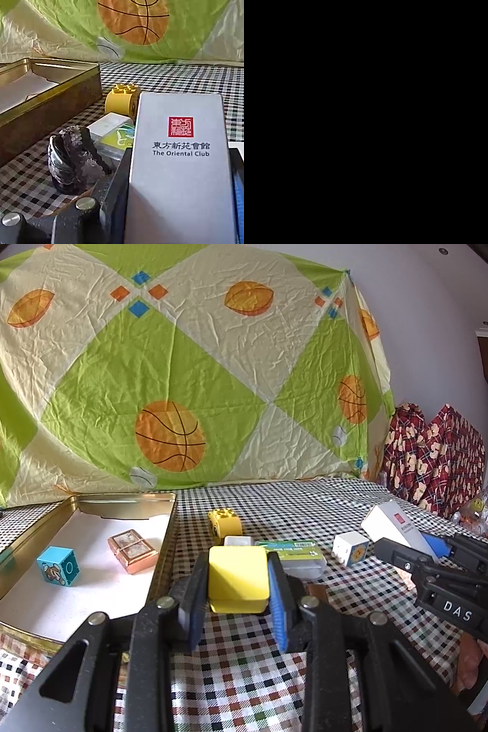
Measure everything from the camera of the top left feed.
Input: The dark crystal rock near x=75, y=164 — depth in centimeters?
Output: 21.0
Input: Work out how far the dark crystal rock near x=75, y=164 is from the tall white box near x=180, y=169. (in centimeters)
Output: 12.9
Input: Is the camera more than 20 centimetres away from the spot at pixel x=87, y=95? Write 1 for yes and 0 for no.
Output: 1
Input: Is the tall white box near x=180, y=169 more than 20 centimetres from where the picture was taken? Write 1 for yes and 0 for no.
Output: 0
Input: Need the farther of the spot at pixel x=100, y=44 and the spot at pixel x=203, y=4 from the camera.
Output: spot at pixel x=100, y=44
